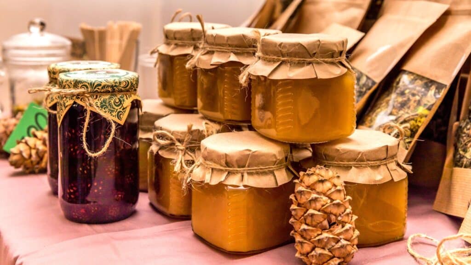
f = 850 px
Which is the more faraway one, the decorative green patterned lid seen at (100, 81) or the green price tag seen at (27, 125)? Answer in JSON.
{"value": "green price tag"}

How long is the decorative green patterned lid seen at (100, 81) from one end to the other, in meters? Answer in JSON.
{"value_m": 0.070}

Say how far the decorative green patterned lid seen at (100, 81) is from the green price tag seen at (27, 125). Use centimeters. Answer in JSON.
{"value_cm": 24.7}

